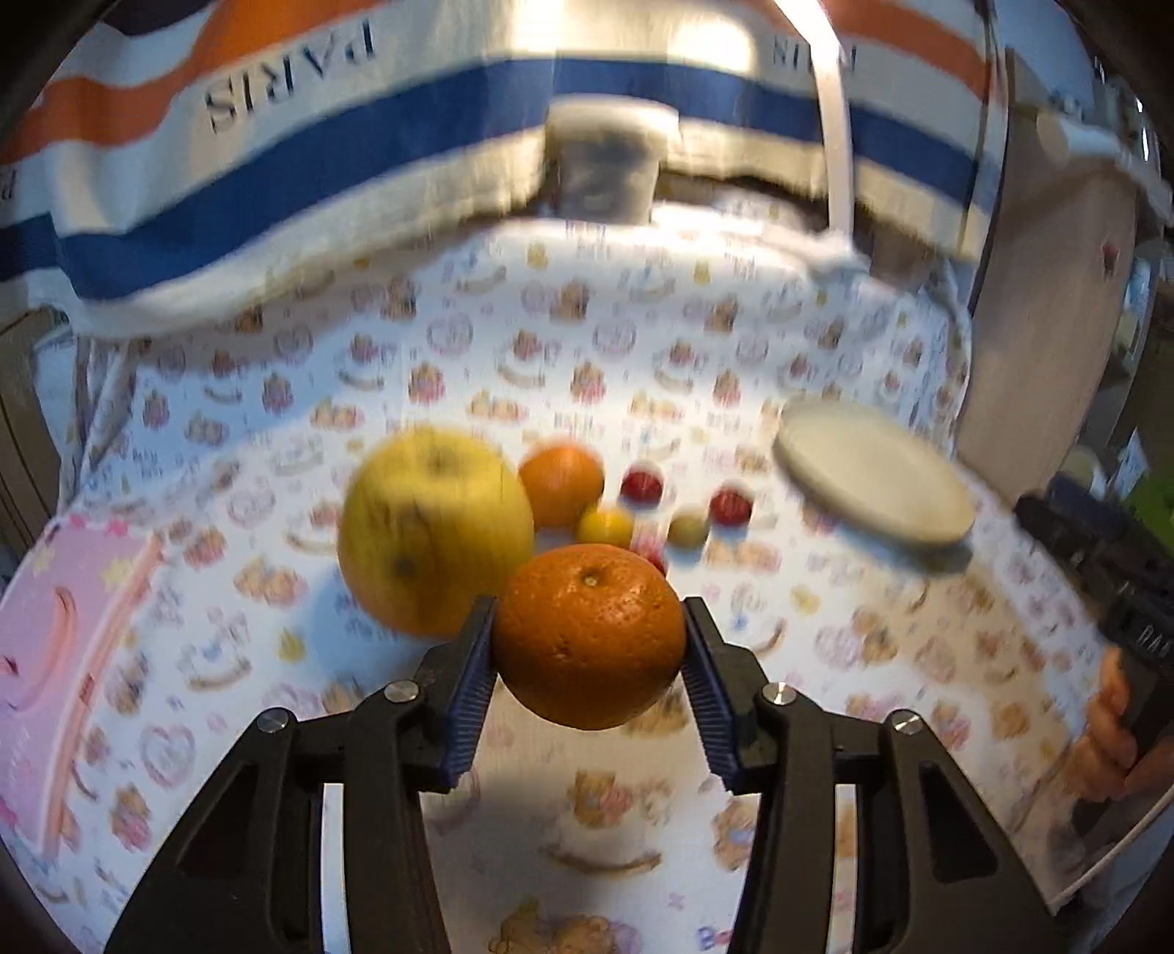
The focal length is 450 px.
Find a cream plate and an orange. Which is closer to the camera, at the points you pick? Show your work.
Cream plate: at (866, 468), depth ~ 33.2 cm
Orange: at (588, 627), depth ~ 9.1 cm
Comparison: 9.1 < 33.2
Closer to the camera: orange
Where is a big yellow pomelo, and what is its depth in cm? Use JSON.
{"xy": [438, 521], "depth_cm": 15.2}
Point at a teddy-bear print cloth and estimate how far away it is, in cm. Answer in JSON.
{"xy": [666, 349], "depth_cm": 36.8}
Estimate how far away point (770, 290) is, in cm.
34.4
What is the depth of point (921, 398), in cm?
42.7
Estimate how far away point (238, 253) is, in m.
0.199
